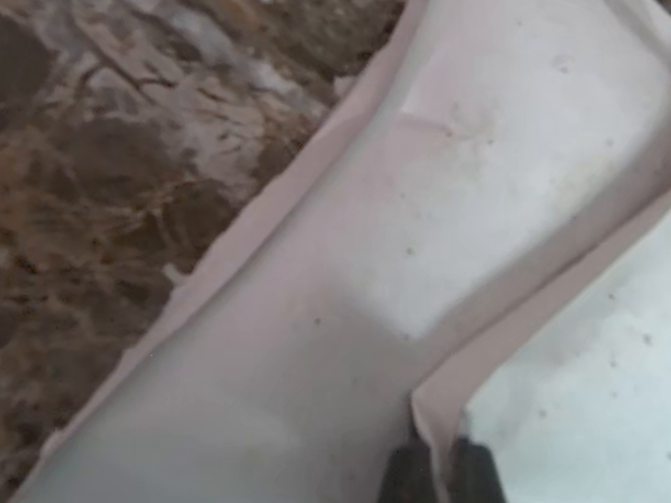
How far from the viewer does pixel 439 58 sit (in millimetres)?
94

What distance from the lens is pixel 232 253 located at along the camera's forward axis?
99mm

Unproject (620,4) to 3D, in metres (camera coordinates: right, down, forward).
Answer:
(0.050, -0.040, 0.096)

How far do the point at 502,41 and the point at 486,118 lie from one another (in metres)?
0.012

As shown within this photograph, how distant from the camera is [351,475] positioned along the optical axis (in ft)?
0.356

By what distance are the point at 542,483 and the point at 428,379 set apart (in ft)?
0.092

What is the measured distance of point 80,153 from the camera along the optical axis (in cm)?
9.3

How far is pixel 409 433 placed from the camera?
0.109 meters

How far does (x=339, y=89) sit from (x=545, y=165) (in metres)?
0.037

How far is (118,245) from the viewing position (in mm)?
98

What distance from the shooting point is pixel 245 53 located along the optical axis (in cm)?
9.3

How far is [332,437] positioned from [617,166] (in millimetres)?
64

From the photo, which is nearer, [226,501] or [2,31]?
[2,31]

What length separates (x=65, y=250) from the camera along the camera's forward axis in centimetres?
9.7

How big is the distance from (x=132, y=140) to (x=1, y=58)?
0.019 metres

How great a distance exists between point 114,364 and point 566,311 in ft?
0.237

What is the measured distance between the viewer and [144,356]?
0.100 meters

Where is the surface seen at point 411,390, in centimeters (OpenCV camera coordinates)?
(1.3, 2.1, 10.7)

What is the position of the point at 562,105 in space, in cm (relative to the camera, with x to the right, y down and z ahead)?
(3.9, -2.3, 9.8)
